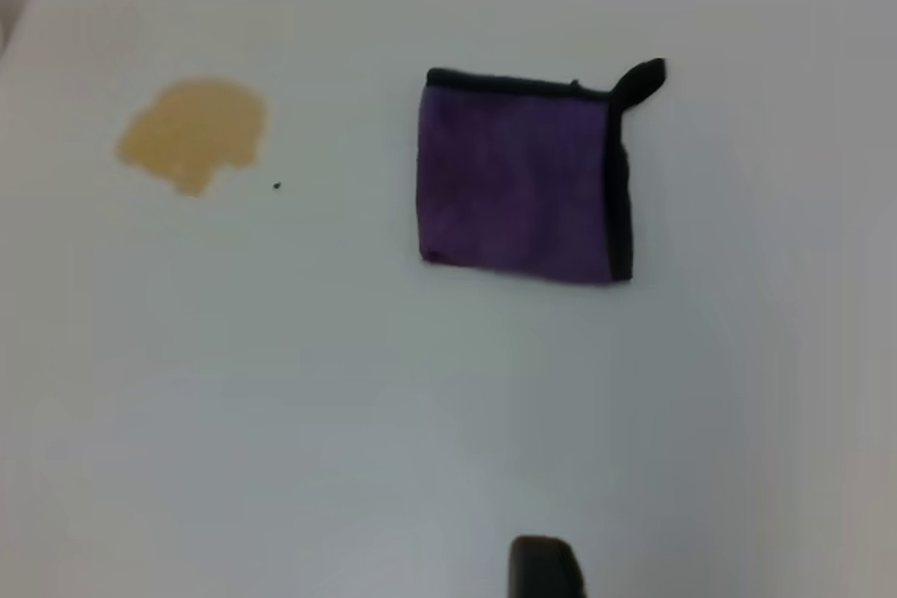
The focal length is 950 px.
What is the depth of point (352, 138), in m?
0.532
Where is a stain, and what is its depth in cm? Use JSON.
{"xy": [203, 123], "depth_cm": 54.0}
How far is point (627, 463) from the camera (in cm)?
45.8
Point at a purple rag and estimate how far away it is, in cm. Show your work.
Location: (522, 193)
Endpoints: (418, 163), (626, 172)
Size in pixels = √((626 - 418)² + (172 - 163)²) = 208 px
Real size ≈ 11.0 cm
Distance = focal length × real size / size in pixels = 950 × 11.0 / 208 = 50.2 cm
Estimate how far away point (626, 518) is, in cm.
44.9
